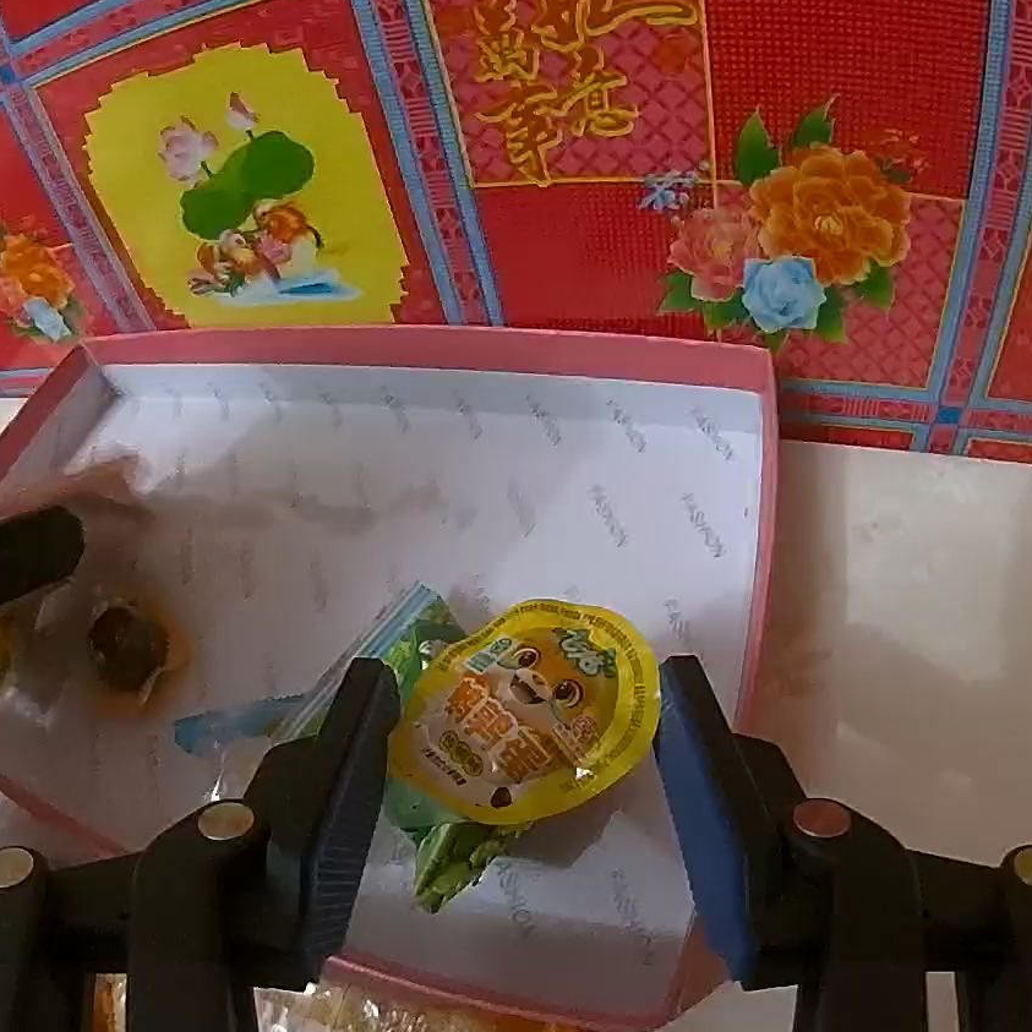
Input: Check whether the width of the yellow wrapper near 524,719 is under 2 cm.
(A) Yes
(B) No
Output: (B) No
Input: distance the shallow pink-rimmed cardboard tray near 327,470 and the yellow wrapper near 524,719
(A) 15 cm
(B) 7 cm
Output: (A) 15 cm
